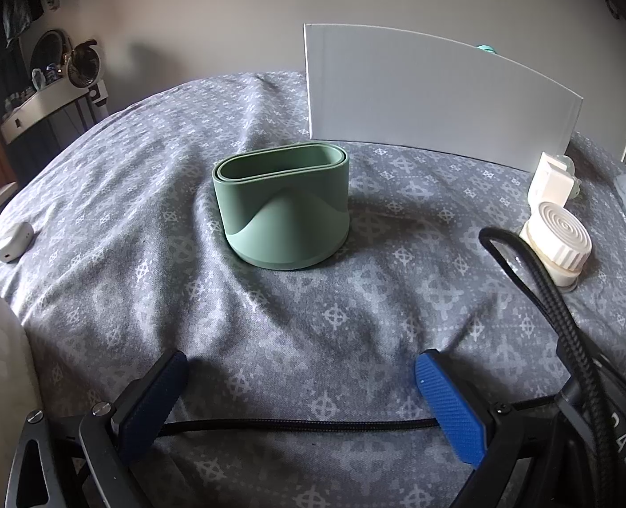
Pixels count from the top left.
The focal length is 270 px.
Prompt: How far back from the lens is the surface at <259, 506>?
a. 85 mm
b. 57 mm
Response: b

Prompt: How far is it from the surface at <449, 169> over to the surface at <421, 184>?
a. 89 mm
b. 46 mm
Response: b

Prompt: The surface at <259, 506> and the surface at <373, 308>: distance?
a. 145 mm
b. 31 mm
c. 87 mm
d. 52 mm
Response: c

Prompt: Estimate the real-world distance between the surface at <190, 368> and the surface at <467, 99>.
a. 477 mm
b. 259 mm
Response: b

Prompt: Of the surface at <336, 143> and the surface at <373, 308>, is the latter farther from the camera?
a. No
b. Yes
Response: a

